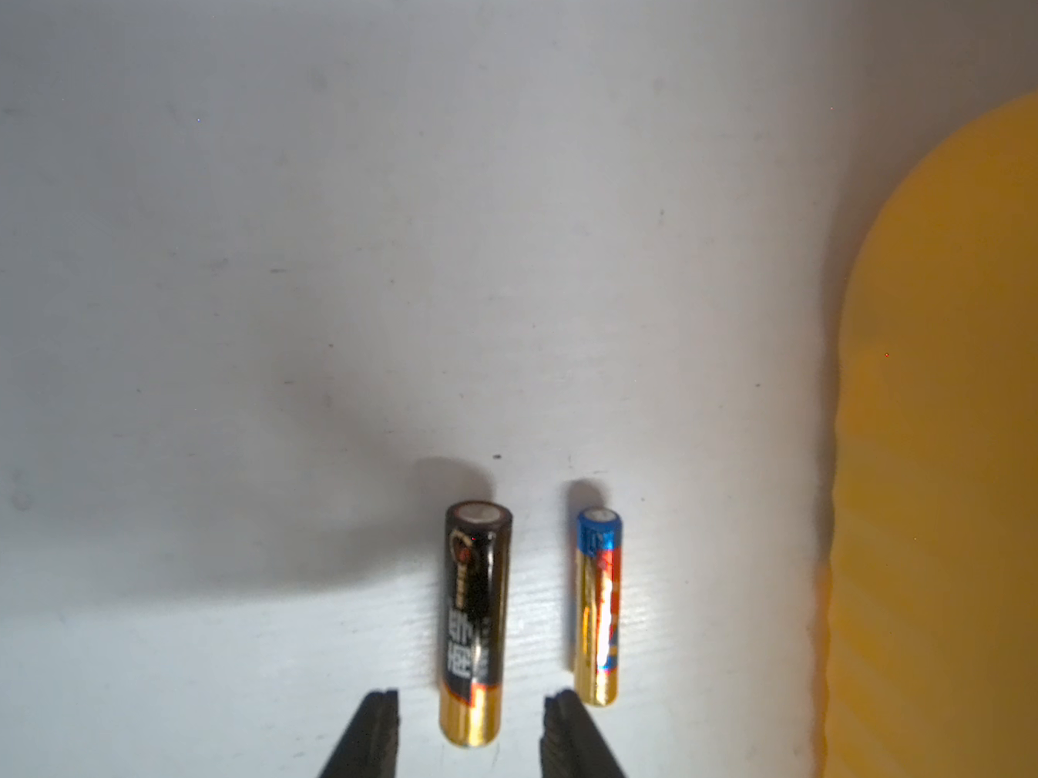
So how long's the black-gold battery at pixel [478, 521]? 5.1 cm
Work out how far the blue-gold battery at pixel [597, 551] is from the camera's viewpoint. 11.1 cm
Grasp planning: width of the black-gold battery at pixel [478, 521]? 1.2 cm
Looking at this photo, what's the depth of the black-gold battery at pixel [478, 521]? 10.3 cm
